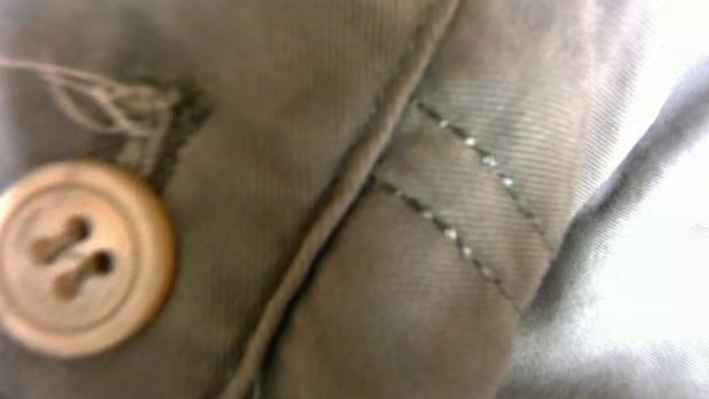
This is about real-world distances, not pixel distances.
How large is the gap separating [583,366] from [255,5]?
0.509ft

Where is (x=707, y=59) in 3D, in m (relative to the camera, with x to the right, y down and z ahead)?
(0.118, -0.047, 0.135)

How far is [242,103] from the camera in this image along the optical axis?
0.102 metres

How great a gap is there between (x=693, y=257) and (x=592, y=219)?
0.044 meters

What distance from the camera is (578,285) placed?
13.3 cm

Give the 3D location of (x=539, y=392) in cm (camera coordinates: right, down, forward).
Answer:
(6.4, 6.7, 13.8)

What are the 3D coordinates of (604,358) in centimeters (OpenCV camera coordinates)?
(8.8, 5.6, 14.0)

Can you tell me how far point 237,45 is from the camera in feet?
0.335

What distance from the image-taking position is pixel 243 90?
0.102 m

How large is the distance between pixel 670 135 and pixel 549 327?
0.260ft

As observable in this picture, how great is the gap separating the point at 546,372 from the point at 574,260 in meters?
0.040

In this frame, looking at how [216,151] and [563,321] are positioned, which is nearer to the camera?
[216,151]

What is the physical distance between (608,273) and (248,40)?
0.443 feet

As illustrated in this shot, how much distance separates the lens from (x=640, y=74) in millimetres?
130

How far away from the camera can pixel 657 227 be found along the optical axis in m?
0.140

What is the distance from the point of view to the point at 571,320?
0.134 metres

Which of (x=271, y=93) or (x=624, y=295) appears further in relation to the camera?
(x=624, y=295)

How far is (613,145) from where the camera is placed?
0.129 m

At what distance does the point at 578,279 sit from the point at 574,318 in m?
0.013

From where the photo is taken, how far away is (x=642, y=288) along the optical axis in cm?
14.0

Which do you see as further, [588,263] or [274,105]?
[588,263]
